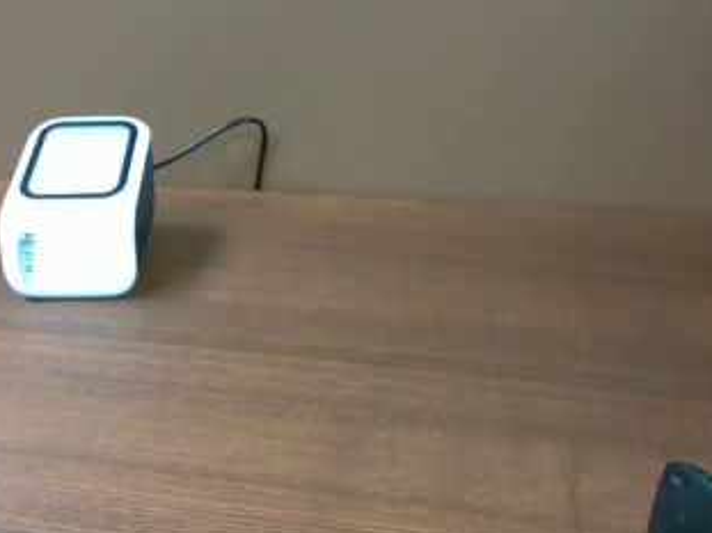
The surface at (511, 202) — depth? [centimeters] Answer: The camera is 62.8 centimeters from the surface at (511, 202).
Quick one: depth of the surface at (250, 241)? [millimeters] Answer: That's 558 millimeters.
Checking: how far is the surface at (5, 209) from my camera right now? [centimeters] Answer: I'd estimate 46.3 centimeters.
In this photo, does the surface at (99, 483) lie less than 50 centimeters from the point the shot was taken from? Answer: yep
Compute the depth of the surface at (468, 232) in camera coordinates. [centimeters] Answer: About 58.0 centimeters.
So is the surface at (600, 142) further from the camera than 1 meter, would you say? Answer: nope
